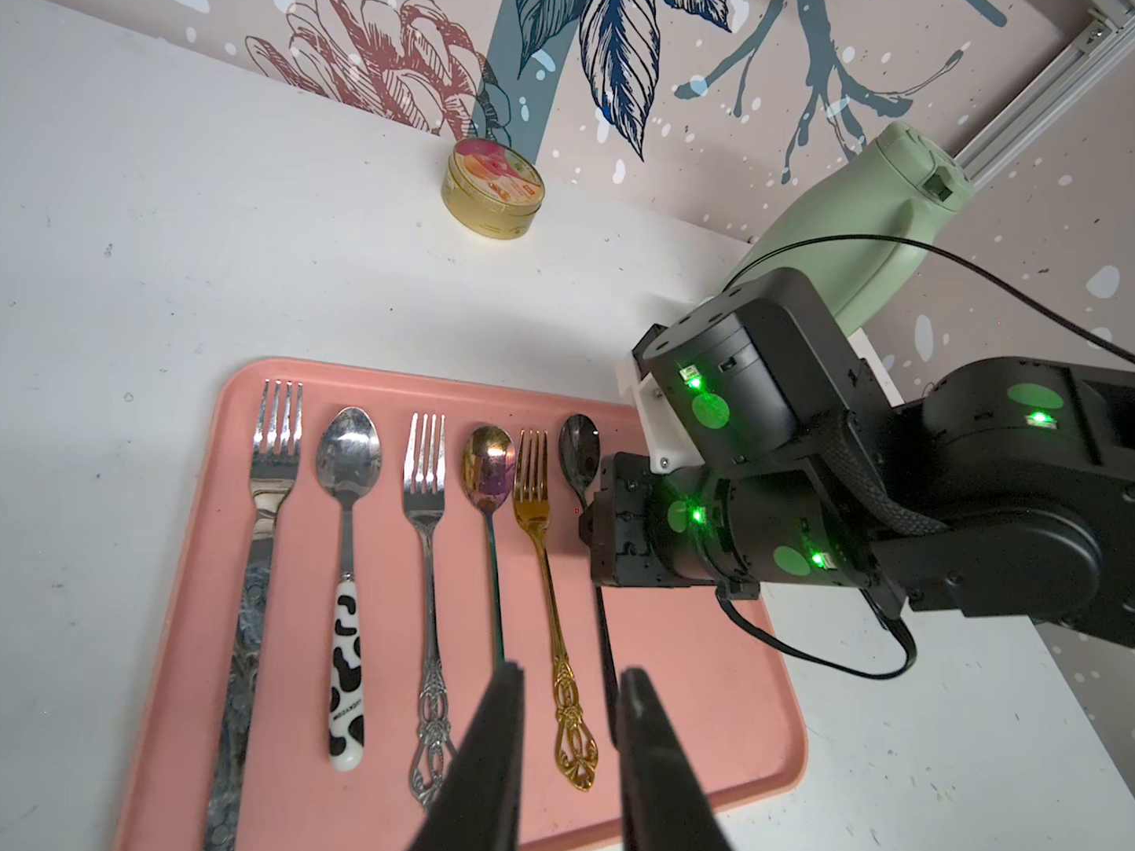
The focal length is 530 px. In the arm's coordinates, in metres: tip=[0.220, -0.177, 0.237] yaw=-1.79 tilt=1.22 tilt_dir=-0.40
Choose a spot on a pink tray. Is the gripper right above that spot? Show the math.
Pink tray: at (316, 815)
Where the gripper would land: (361, 796)
Gap right in the image ≈ -0.019 m
Gap up in the image ≈ -0.007 m
Image right, in the arm's axes = (cos(yaw), sin(yaw)) = (cos(-1.79), sin(-1.79)) = (-0.217, -0.976)
Image up, in the arm's axes = (-sin(yaw), cos(yaw)) = (0.976, -0.217)
Move = gap right × image right + gap up × image up = -0.019 × (-0.217, -0.976) + (-0.007) × (0.976, -0.217) = (-0.003, 0.020) m
Target = tip + move = (0.220, -0.177) + (-0.003, 0.020) = (0.217, -0.157) m
Distance to move = √((-0.003)² + 0.020²) = 0.02022 m
Lined up (within 0.02 m)? 0.02022 ≥ 0.02, so no
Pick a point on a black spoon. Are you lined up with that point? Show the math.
Black spoon: at (578, 434)
Where the gripper would land: (361, 796)
Gap right in the image ≈ 0.101 m
Gap up in the image ≈ 0.212 m
Image right, in the arm's axes = (cos(yaw), sin(yaw)) = (cos(-1.79), sin(-1.79)) = (-0.217, -0.976)
Image up, in the arm's axes = (-sin(yaw), cos(yaw)) = (0.976, -0.217)
Move = gap right × image right + gap up × image up = 0.101 × (-0.217, -0.976) + 0.212 × (0.976, -0.217) = (0.185, -0.145) m
Target = tip + move = (0.220, -0.177) + (0.185, -0.145) = (0.405, -0.322) m
Distance to move = √(0.185² + (-0.145)²) = 0.235 m
Lined up (within 0.02 m)? 0.235 ≥ 0.02, so no
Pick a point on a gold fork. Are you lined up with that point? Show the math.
Gold fork: at (531, 484)
Where the gripper would land: (361, 796)
Gap right in the image ≈ 0.073 m
Gap up in the image ≈ 0.176 m
Image right, in the arm's axes = (cos(yaw), sin(yaw)) = (cos(-1.79), sin(-1.79)) = (-0.217, -0.976)
Image up, in the arm's axes = (-sin(yaw), cos(yaw)) = (0.976, -0.217)
Move = gap right × image right + gap up × image up = 0.073 × (-0.217, -0.976) + 0.176 × (0.976, -0.217) = (0.156, -0.109) m
Target = tip + move = (0.220, -0.177) + (0.156, -0.109) = (0.376, -0.286) m
Distance to move = √(0.156² + (-0.109)²) = 0.190 m
Lined up (within 0.02 m)? 0.190 ≥ 0.02, so no
